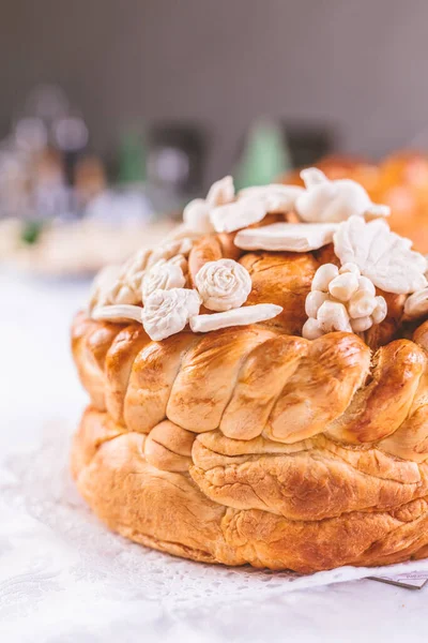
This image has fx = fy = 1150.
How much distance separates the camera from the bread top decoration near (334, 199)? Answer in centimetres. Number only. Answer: 74.1
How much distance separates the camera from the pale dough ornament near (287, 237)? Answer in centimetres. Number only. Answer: 71.1
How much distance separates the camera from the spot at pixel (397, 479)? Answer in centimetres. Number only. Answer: 66.8
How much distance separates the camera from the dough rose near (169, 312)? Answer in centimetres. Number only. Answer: 68.5
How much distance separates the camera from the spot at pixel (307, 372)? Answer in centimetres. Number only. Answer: 65.6
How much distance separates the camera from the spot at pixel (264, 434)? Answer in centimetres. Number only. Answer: 67.1
